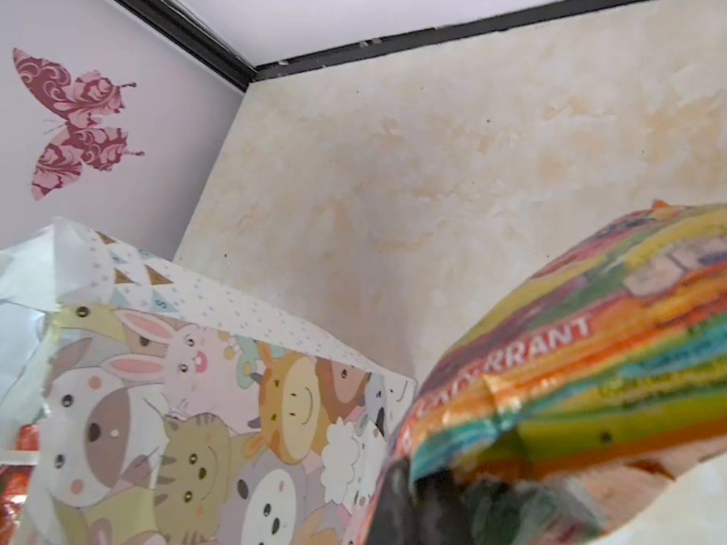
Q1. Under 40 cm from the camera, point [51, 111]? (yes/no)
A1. no

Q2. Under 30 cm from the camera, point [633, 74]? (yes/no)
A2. no

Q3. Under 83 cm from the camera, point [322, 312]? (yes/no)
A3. yes

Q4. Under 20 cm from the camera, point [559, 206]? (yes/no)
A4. no

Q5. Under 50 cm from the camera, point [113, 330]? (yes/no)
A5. yes

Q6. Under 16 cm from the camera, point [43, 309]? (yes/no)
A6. no

